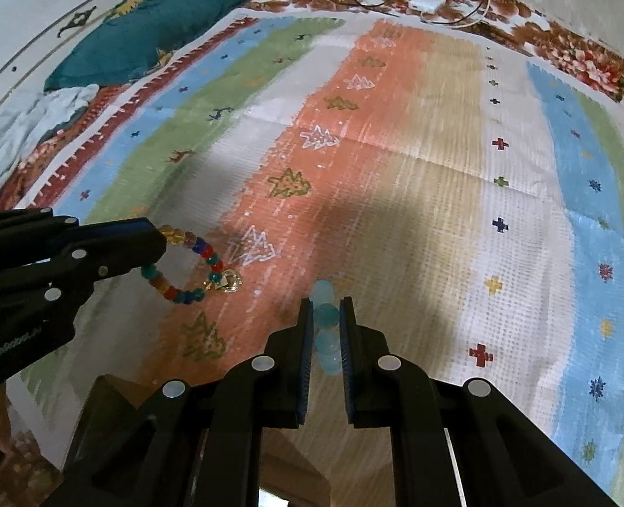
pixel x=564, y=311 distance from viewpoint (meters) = 0.168
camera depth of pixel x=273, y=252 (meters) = 0.225
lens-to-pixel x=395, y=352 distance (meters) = 0.179
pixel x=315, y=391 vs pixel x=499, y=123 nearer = pixel x=315, y=391
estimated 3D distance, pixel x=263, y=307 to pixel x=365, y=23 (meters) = 0.572
